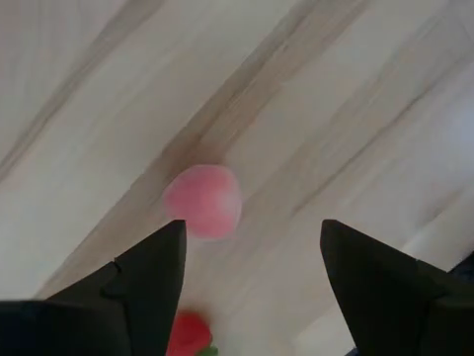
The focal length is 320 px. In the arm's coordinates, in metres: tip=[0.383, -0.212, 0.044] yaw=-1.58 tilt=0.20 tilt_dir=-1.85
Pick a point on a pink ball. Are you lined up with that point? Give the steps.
Pink ball: pixel (201, 194)
Where the gripper would land: (234, 192)
Error right in the image ≈ -0.014 m
Error up in the image ≈ 0.002 m
Image right, in the arm's axes = (cos(yaw), sin(yaw)) = (cos(-1.58), sin(-1.58)) = (-0.009, -1.000)
Image up, in the arm's axes = (-sin(yaw), cos(yaw)) = (1.000, -0.009)
Move = error right · image right + error up · image up = -0.014 · (-0.009, -1.000) + 0.002 · (1.000, -0.009) = (0.002, 0.014) m
Goal = tip + move = (0.383, -0.212) + (0.002, 0.014) = (0.385, -0.198) m
Distance to move = √(0.002² + 0.014²) = 0.014 m
Lined up (within 0.02 m)? 0.014 < 0.02, so yes
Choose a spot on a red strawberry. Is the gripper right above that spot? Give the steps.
Red strawberry: pixel (191, 335)
Where the gripper would land: (234, 192)
Error right in the image ≈ -0.023 m
Error up in the image ≈ -0.086 m
Image right, in the arm's axes = (cos(yaw), sin(yaw)) = (cos(-1.58), sin(-1.58)) = (-0.009, -1.000)
Image up, in the arm's axes = (-sin(yaw), cos(yaw)) = (1.000, -0.009)
Move = error right · image right + error up · image up = -0.023 · (-0.009, -1.000) + (-0.086) · (1.000, -0.009) = (-0.086, 0.024) m
Goal = tip + move = (0.383, -0.212) + (-0.086, 0.024) = (0.297, -0.188) m
Distance to move = √((-0.086)² + 0.024²) = 0.089 m
Lined up (within 0.02 m)? 0.089 ≥ 0.02, so no
